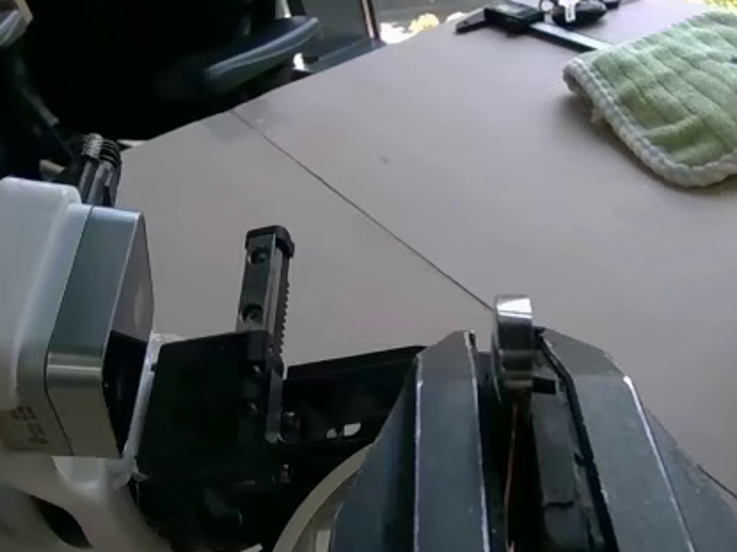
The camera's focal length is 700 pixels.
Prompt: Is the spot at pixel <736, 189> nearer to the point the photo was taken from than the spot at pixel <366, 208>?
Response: yes

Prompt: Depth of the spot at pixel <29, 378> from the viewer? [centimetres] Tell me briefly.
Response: 12.3 cm from the camera.

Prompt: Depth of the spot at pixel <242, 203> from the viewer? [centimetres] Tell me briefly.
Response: Maybe 49.7 cm.

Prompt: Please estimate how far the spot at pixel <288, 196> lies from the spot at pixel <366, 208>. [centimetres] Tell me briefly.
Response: Best guess: 6.5 cm.

